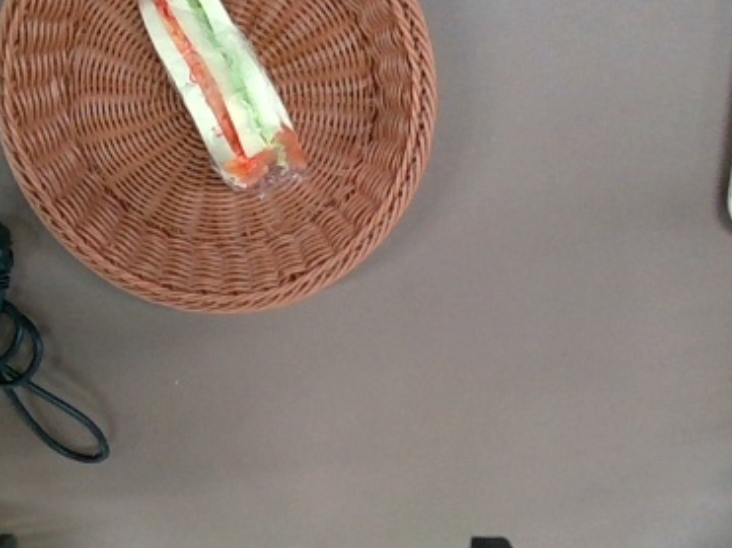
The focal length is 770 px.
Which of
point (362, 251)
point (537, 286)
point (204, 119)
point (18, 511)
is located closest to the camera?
point (204, 119)

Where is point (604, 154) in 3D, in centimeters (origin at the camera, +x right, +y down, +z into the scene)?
(17.5, -8.8, 58.6)

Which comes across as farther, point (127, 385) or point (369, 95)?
point (127, 385)

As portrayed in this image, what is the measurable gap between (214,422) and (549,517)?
313 millimetres

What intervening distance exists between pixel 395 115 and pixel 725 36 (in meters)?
0.24

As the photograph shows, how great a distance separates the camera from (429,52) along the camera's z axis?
49.6 cm

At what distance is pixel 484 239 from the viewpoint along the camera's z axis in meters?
0.60

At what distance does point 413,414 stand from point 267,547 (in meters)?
0.19

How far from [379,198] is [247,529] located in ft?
1.12

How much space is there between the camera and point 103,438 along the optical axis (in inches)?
24.97

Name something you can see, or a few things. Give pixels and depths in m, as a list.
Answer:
- basket (66, 176): 0.532 m

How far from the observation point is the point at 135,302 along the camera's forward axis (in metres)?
0.60

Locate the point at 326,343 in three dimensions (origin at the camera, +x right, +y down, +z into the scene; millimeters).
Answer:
(-33, 58, 625)

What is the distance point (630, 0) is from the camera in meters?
0.55

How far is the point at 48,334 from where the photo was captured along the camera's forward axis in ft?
1.99

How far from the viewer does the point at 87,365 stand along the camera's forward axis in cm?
61.8

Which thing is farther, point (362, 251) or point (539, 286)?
point (539, 286)

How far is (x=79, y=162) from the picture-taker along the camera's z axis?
54.3 cm
